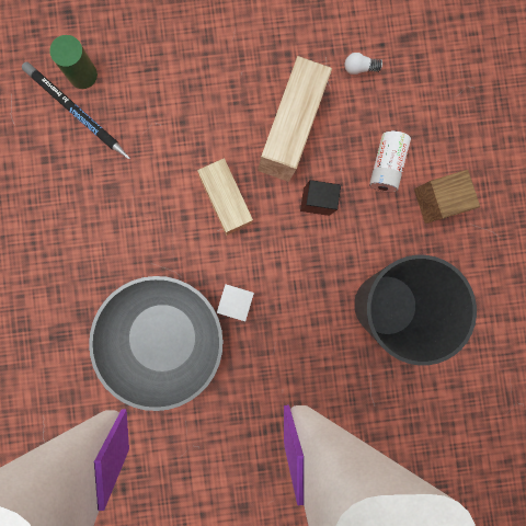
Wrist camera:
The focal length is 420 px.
Tell me how much farther the gripper must advance to line up with the block @ column 446, row 196.
A: 0.25 metres
B: 0.12 metres

A

What translation, sideways and vertical only, points the jaws at the block @ column 320, row 197?
A: 0.09 metres right; 0.08 metres up
B: 0.09 metres left; 0.08 metres up
C: 0.09 metres right; 0.08 metres down
D: 0.09 metres left; 0.08 metres down

A

I need to point straight at the block @ column 294, row 118. How much left/right, how much up/down?
A: 0.06 metres right; 0.14 metres down
B: 0.06 metres left; 0.14 metres up
C: 0.06 metres right; 0.14 metres up
D: 0.06 metres left; 0.14 metres down

C

Estimate how much forward motion is left before the fingertips draw level with the battery.
A: 0.09 metres
B: 0.15 metres
C: 0.26 metres

C

Distance of the cube @ column 235, row 302 from the gripper fingertips?
A: 0.38 metres
B: 0.24 metres
C: 0.15 metres
D: 0.60 metres

B

Of the block @ column 225, row 196 and the cup, which do my fingertips lie closer to?
A: the cup
B: the block

B

